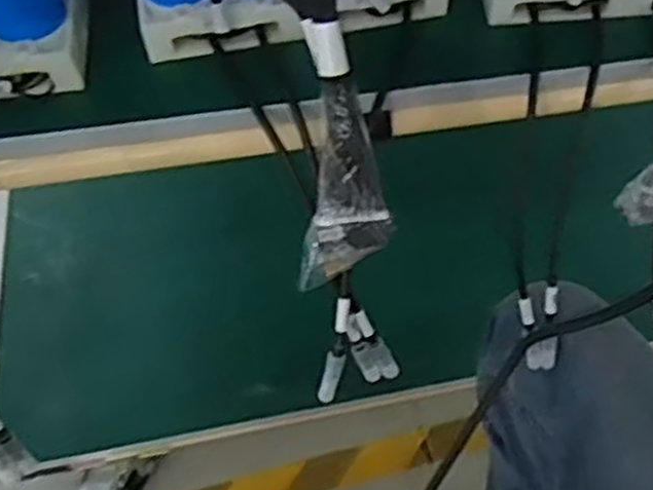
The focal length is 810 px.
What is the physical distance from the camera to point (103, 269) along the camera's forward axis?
979mm

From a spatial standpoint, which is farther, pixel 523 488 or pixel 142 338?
pixel 142 338

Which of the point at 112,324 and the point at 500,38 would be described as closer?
the point at 500,38

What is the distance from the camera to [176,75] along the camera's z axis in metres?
0.46

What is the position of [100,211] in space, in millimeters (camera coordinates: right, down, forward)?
(-267, -44, 1016)

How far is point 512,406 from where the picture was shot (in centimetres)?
59.8

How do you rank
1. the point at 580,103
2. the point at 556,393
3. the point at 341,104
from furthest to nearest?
the point at 556,393 > the point at 580,103 > the point at 341,104

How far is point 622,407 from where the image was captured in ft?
1.74

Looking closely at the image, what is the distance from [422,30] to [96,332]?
0.61 m

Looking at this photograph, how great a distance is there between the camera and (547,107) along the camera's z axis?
0.46m

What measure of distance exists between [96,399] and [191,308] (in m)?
0.13

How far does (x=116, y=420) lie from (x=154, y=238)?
0.20 metres

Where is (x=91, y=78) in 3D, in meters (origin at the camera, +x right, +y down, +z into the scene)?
(-0.129, -0.093, 0.461)

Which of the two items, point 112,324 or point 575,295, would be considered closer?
point 575,295

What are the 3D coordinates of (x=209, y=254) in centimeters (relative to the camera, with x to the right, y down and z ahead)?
(-13.3, 0.8, 97.2)

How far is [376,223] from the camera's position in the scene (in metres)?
0.35

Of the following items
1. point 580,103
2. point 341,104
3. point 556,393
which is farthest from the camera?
point 556,393

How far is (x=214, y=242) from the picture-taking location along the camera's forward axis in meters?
0.97

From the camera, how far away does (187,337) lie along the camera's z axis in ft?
3.11

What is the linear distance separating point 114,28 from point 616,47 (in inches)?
11.49

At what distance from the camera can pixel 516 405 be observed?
59.4cm

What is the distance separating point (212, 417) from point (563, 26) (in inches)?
24.35

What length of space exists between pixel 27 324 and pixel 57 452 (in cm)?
14.7
